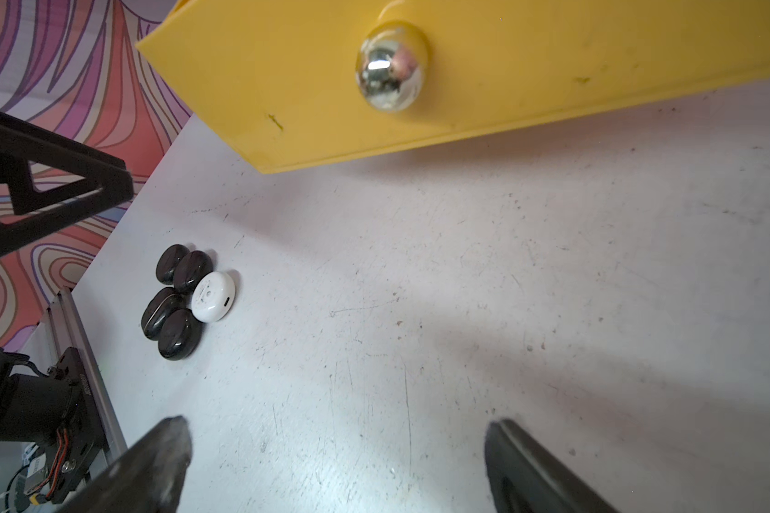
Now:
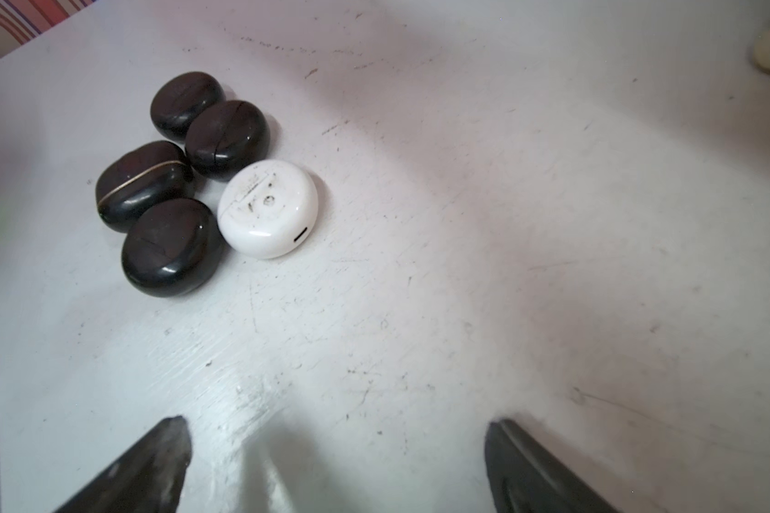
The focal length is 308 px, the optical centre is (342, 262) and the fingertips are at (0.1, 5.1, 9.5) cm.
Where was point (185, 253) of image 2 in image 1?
[183, 333]
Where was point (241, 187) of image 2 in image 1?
[197, 293]
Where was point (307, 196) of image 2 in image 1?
[224, 282]
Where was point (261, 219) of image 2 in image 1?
[207, 303]
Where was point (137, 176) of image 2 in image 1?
[156, 310]
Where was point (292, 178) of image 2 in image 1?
[216, 278]
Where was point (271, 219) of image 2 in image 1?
[210, 301]
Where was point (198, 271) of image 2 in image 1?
[191, 339]
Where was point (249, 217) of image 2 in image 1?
[202, 304]
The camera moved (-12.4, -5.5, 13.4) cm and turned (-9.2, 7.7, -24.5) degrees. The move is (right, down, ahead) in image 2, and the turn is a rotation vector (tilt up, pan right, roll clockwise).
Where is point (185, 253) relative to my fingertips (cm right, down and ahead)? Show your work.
In image 1: (183, 333)
Lens distortion: small
Corrected for the turn = (183, 333) rotated by (9.2, -7.7, 24.5) degrees = (122, 201)
Shift in x = 122 - 185 = -63 px
Pixels from centre = 122 - 342 = -220 px
Depth = (focal length · move right - pixels from centre · move ahead) / shift = (308 · (-12.4) - (-220) · 13.4) / (-63) = (-3819.2 - (-2948)) / (-63) = -871.2 / (-63) = 13.8 cm
Right of the camera = (x - centre x) · depth / focal length = (185 - 342) · 13.8 / 308 = -7.0 cm
Down from the camera = (y - centre y) · depth / focal length = (253 - 262) · 13.8 / 308 = -0.4 cm
From the fingertips = (right, down, depth) - fingertips = (-7.0, -0.4, 13.8) - (0.1, 5.1, 9.5) = (-7.1, -5.5, 4.3) cm
Would closing now pinch that exact spot? no
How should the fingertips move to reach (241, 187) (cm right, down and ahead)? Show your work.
In image 1: (197, 293)
Lens distortion: small
Corrected for the turn = (197, 293) rotated by (9.2, -7.7, 24.5) degrees = (153, 167)
Shift in x = 153 - 241 = -88 px
Pixels from centre = 153 - 342 = -189 px
Depth = (focal length · move right - pixels from centre · move ahead) / shift = (308 · (-12.4) - (-189) · 13.4) / (-88) = (-3819.2 - (-2532.6)) / (-88) = -1286.6 / (-88) = 14.6 cm
Right of the camera ≈ -4.8 cm
Down from the camera ≈ -3.3 cm
From the fingertips = (right, down, depth) - fingertips = (-4.8, -3.3, 14.6) - (0.1, 5.1, 9.5) = (-4.9, -8.4, 5.1) cm
Would closing now pinch that exact spot? no
